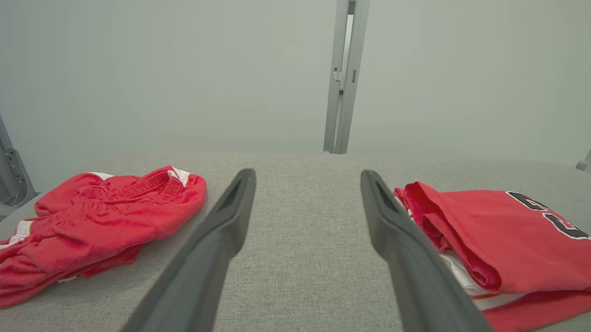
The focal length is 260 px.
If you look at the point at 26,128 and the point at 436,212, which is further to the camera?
the point at 26,128

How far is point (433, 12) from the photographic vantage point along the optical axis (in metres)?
0.691

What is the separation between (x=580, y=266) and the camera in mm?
247

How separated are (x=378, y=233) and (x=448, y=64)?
2.804 ft

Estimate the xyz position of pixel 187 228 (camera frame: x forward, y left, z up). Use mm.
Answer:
(308, 126, -73)

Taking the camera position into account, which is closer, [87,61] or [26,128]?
[87,61]

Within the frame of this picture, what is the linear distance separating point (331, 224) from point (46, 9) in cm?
90.9

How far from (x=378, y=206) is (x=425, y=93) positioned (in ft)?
2.717

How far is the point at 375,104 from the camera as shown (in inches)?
31.49

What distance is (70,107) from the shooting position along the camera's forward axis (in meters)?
0.772

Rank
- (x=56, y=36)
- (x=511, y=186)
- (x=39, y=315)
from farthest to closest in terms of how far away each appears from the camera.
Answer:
1. (x=56, y=36)
2. (x=511, y=186)
3. (x=39, y=315)

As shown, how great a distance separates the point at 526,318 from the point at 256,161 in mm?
406

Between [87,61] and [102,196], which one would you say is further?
[87,61]

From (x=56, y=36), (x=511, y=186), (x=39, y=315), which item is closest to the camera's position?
(x=39, y=315)

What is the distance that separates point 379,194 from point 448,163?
1.653ft

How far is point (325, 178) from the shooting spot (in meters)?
0.426

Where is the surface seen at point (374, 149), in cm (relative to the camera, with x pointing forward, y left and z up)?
(86.8, -26.3, 5.7)

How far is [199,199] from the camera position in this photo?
0.315 meters

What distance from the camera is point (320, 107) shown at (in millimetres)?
809

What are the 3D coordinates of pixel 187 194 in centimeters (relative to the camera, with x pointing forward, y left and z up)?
(31.7, 12.9, -3.4)

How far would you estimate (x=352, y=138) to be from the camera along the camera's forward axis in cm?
85.3

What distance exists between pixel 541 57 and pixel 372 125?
1.796ft

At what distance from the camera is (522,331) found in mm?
213
